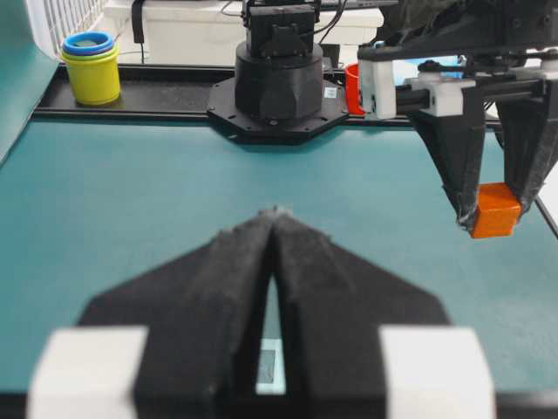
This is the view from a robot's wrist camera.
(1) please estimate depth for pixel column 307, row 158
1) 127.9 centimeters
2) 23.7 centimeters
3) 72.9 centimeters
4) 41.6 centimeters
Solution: 3
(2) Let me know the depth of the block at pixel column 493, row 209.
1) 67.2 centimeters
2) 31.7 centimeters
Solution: 2
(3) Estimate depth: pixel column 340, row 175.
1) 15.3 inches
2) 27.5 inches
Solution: 2
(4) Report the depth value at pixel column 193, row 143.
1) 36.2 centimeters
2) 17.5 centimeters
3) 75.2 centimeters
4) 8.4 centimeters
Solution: 3
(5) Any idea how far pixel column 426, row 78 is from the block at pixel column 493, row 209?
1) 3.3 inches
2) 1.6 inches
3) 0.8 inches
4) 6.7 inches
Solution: 1
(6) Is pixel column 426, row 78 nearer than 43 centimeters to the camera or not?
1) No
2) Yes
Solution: 2
